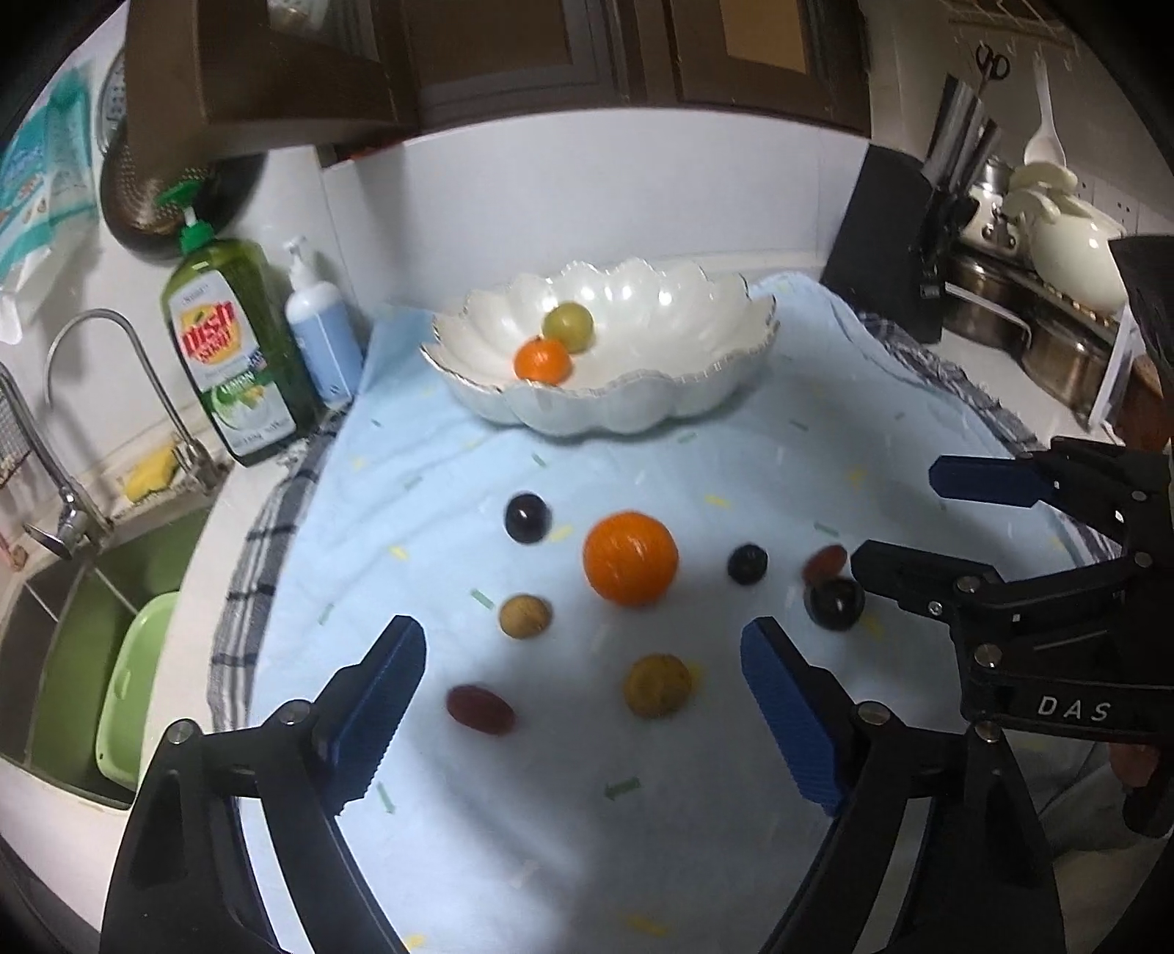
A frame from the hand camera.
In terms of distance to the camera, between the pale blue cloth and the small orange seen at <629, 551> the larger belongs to the small orange.
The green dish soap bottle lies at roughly 12 inches from the camera.
